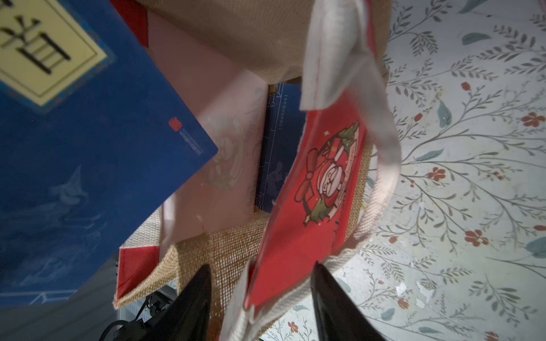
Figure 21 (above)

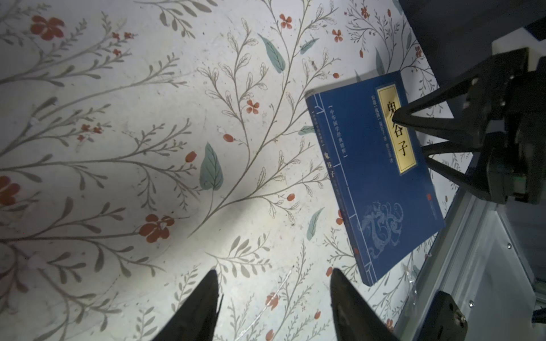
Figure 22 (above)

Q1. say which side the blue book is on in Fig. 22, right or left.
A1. right

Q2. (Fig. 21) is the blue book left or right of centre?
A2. left

